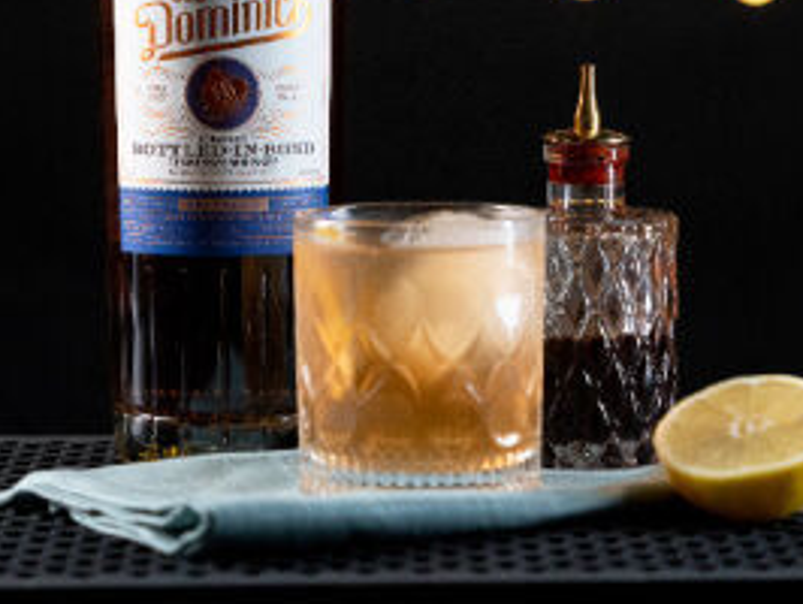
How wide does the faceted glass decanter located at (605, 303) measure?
1.8 inches
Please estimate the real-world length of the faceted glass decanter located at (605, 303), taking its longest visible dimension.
5.6 inches
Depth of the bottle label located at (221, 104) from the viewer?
43.1 inches
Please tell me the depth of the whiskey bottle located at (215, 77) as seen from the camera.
43.0 inches
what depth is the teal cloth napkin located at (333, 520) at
39.1 inches
